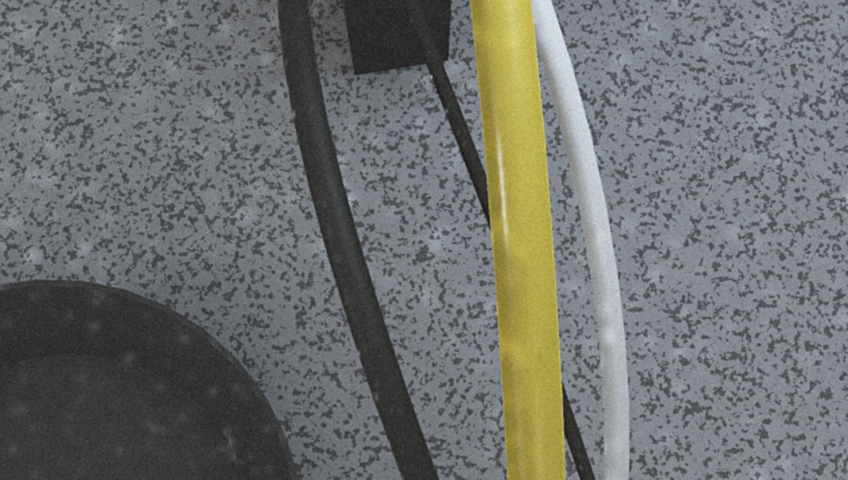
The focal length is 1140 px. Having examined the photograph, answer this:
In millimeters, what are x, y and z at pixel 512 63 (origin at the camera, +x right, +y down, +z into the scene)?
(19, -39, 249)

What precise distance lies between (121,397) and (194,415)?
0.120ft

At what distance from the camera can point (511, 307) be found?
0.253 metres

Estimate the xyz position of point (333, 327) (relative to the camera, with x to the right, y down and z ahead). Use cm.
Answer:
(-4.5, 4.3, 56.1)

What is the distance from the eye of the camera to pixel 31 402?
547 mm

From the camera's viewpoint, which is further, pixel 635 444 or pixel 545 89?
pixel 545 89

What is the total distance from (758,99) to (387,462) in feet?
0.882

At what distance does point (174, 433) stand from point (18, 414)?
0.076 m

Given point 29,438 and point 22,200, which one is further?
point 22,200

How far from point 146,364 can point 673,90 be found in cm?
30.3

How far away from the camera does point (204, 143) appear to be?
1.933 ft

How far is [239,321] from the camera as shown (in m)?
0.562

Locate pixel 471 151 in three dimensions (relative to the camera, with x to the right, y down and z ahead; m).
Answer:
(0.013, -0.024, 0.311)

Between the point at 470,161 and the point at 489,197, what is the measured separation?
57 mm

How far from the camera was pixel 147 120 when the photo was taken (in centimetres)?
59.3

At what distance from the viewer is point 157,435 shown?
542 mm

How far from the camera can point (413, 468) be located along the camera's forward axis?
292 millimetres

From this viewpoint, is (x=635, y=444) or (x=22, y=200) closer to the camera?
(x=635, y=444)

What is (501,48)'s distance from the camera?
9.80 inches

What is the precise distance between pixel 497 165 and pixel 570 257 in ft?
1.075

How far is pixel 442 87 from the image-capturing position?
30.9 cm
